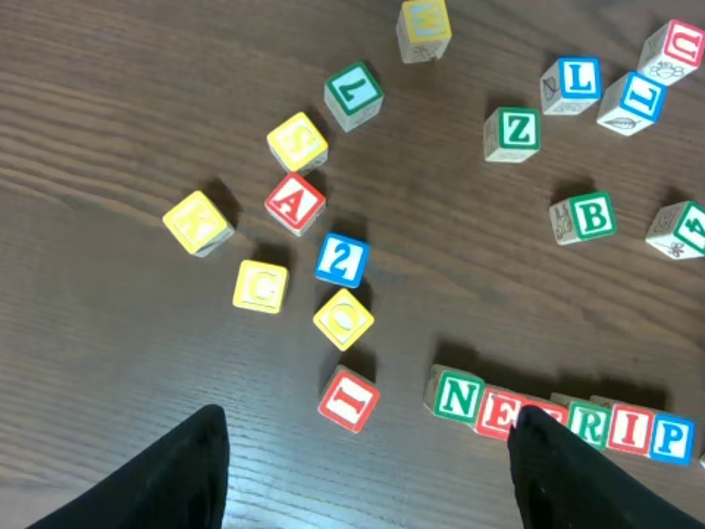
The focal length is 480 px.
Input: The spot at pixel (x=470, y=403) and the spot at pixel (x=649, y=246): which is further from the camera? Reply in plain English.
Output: the spot at pixel (x=649, y=246)
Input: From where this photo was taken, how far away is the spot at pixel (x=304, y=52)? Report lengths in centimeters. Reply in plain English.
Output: The depth is 35.0 cm.
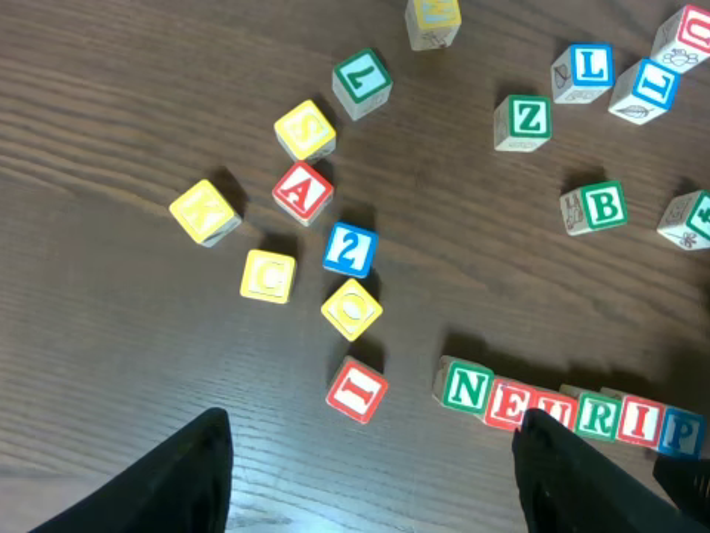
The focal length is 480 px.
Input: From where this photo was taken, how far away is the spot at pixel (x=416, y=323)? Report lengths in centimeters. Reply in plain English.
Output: The depth is 33.9 cm.
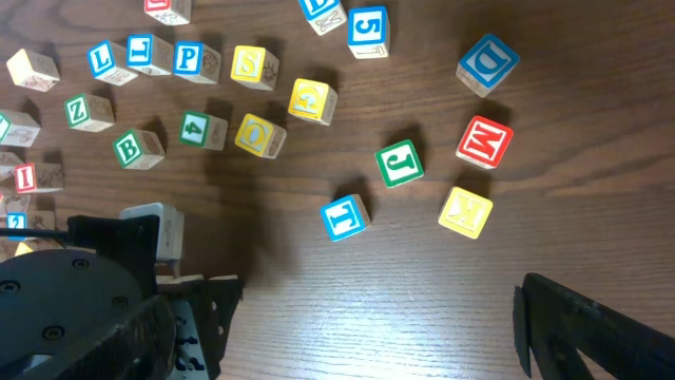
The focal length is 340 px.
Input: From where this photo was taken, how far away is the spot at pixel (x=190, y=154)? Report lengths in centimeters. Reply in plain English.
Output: The depth is 35.0 cm.
